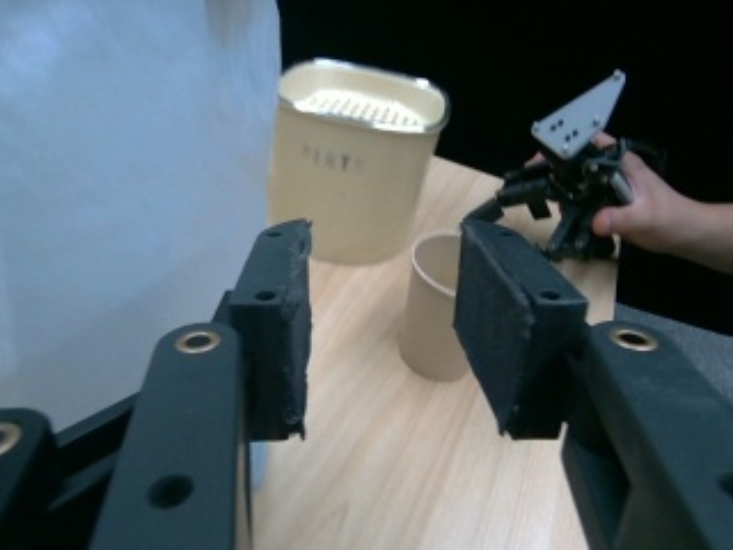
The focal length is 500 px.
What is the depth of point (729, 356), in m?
1.559
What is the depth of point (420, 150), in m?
0.374
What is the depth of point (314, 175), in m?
0.378
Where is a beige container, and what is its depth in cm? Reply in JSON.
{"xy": [376, 140], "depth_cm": 35.4}
